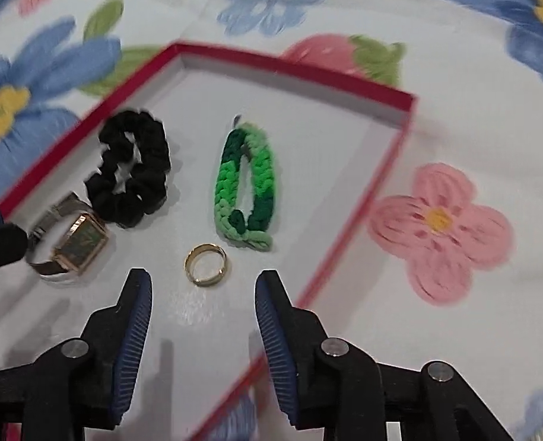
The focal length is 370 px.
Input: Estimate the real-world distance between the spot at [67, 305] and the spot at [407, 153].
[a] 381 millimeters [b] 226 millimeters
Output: [b]
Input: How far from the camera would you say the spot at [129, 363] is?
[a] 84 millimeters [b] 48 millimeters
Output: [a]
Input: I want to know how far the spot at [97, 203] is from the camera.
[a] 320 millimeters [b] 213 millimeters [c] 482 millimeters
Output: [b]
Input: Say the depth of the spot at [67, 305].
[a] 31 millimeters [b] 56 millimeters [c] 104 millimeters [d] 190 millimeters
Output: [d]
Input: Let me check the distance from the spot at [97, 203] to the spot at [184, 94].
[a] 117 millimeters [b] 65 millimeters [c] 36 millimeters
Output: [a]
